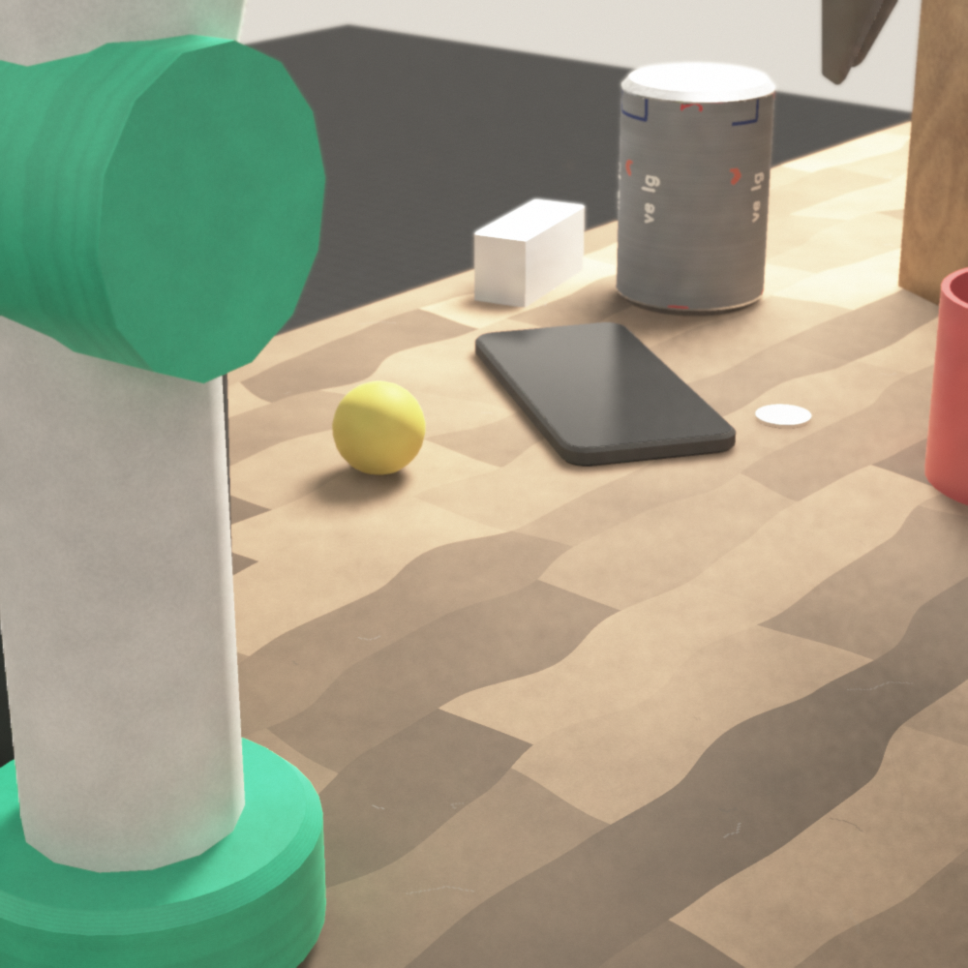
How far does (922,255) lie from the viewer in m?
1.00

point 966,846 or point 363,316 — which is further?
point 363,316

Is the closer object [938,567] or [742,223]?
[938,567]

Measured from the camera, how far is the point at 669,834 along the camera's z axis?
0.56m

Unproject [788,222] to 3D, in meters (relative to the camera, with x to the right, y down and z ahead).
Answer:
(0.173, -0.148, 1.142)

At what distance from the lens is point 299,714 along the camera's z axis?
0.62 meters

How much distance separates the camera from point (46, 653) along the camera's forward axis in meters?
0.46

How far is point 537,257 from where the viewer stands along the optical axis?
99.9 centimetres

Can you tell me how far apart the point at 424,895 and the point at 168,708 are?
102 millimetres

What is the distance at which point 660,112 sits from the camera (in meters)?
0.95

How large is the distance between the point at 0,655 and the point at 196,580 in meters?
0.14

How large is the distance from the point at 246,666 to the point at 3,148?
0.897ft

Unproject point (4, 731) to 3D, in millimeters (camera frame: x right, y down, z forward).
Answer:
(-138, 71, 581)

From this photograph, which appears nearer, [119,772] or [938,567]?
[119,772]

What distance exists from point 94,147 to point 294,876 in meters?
0.19

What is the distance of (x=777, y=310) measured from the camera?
0.99 m

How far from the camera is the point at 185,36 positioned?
16.42 inches
